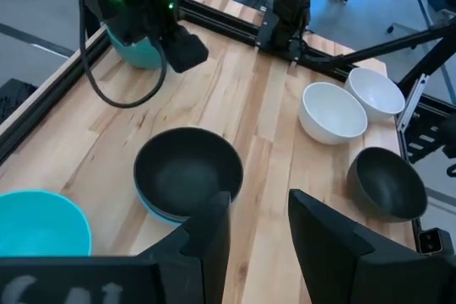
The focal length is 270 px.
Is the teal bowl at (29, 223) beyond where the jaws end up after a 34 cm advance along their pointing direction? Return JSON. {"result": false}
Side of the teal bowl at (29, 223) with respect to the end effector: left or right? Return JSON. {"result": "left"}
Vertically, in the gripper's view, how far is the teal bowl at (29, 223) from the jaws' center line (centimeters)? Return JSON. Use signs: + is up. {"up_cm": -14.5}
